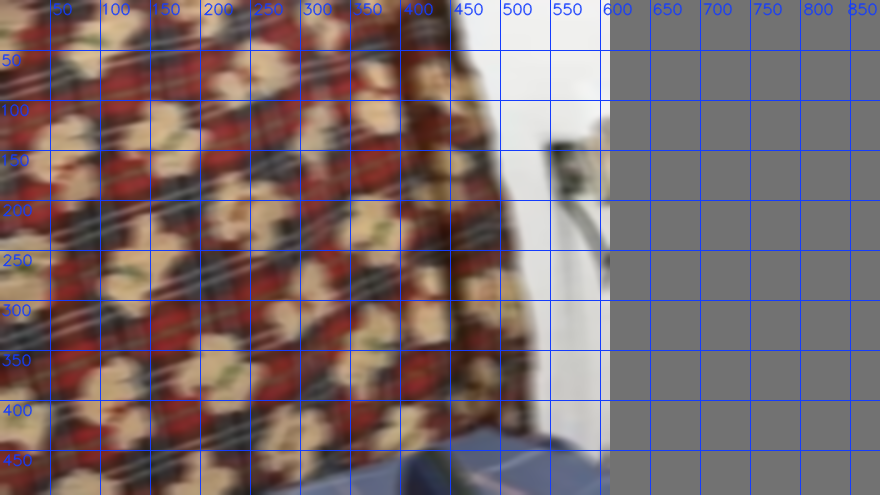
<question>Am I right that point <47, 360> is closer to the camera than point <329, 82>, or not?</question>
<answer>Yes</answer>
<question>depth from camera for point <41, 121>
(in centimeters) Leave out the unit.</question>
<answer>45.3</answer>
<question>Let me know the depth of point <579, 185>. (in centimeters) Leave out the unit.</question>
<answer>70.1</answer>
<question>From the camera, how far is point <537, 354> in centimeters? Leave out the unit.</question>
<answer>64.8</answer>
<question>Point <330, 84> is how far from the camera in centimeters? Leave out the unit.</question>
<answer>56.7</answer>
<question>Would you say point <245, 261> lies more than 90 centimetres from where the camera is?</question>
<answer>No</answer>
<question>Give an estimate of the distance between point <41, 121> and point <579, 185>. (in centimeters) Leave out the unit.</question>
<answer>63.4</answer>
